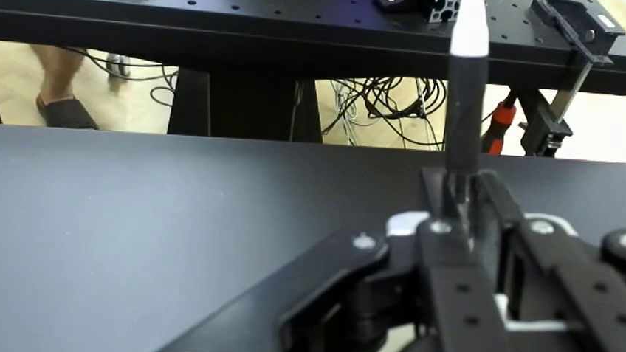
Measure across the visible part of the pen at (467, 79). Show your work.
True size ≈ 1.1 cm
Opposite edges: (448, 78), (486, 81)
Size in pixels = √((486 − 448)² + (81 − 78)²) = 38 px
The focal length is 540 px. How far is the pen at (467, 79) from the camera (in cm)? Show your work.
Distance = focal length × true size / size in pixels = 540 × 1.1 / 38 = 15.6 cm
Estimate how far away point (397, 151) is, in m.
0.409
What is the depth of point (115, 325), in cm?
27.0
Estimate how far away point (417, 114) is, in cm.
158.8
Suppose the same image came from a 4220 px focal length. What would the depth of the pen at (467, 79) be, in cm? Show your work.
Distance = focal length × true size / size in pixels = 4220 × 1.1 / 38 = 122.2 cm
